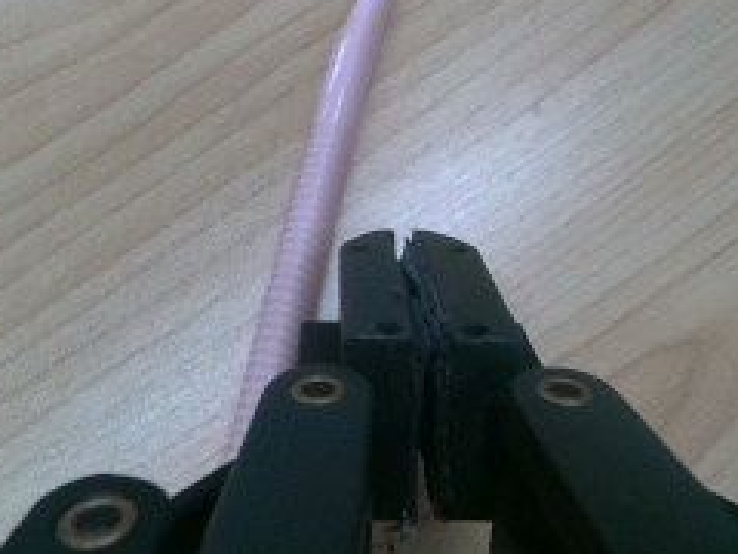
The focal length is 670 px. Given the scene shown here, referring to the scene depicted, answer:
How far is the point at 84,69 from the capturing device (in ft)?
0.440

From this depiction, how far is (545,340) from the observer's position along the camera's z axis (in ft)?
0.398

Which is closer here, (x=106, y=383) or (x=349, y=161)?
(x=106, y=383)

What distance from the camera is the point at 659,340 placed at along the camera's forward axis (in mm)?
123

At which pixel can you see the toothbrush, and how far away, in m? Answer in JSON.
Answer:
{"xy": [315, 220], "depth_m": 0.125}

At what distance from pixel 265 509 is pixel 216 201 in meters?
0.079

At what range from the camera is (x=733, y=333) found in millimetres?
125

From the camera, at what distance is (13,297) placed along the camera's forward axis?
115 mm

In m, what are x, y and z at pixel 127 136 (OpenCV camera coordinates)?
(-0.047, -0.027, 0.129)

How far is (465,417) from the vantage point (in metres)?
0.079

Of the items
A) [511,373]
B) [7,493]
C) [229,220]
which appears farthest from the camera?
[229,220]

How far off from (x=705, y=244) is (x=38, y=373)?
126mm

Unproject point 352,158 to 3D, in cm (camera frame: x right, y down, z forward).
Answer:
(-0.3, -2.3, 13.2)

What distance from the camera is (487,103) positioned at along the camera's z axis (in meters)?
0.140

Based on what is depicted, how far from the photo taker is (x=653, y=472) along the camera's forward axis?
0.202 feet

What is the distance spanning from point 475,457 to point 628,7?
0.121m

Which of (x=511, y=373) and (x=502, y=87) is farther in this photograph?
(x=502, y=87)

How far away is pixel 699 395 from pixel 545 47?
79 millimetres
